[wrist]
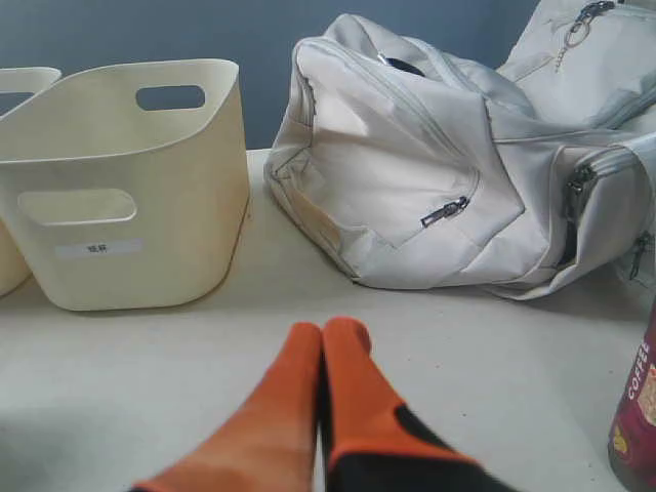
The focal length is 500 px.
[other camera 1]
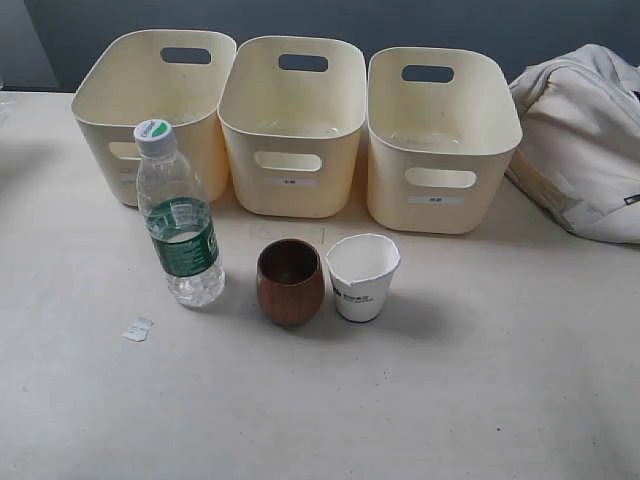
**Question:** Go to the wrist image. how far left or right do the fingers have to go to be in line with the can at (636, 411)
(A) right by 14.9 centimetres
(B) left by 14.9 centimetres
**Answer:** A

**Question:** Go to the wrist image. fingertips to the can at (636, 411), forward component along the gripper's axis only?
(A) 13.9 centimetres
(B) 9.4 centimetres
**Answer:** B

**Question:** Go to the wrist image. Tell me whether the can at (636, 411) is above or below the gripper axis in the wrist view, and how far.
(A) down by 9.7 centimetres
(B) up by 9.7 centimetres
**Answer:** A

